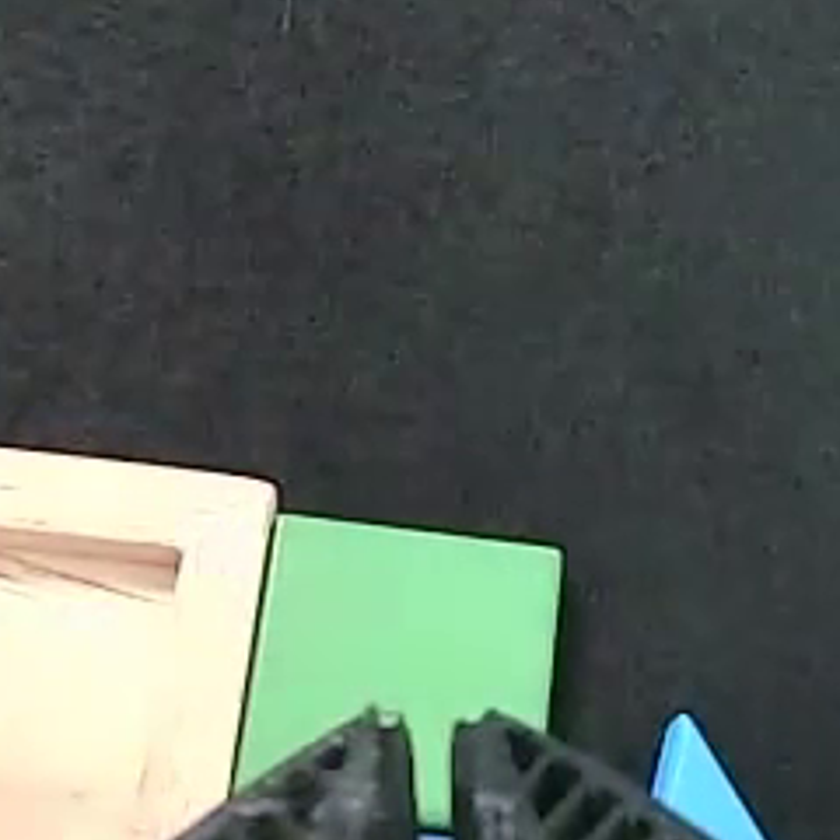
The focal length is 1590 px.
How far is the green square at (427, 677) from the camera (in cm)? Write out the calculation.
Physical size ~ 3.4 cm
Opposite edges: (258, 649), (548, 697)
Apparent size = sqrt((548 - 258)**2 + (697 - 649)**2) = 294 px
Depth = focal length * physical size / apparent size = 1590 * 3.4 / 294 = 18.4 cm
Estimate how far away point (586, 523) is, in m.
0.204
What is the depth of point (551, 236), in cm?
21.7
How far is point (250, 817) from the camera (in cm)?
11.5
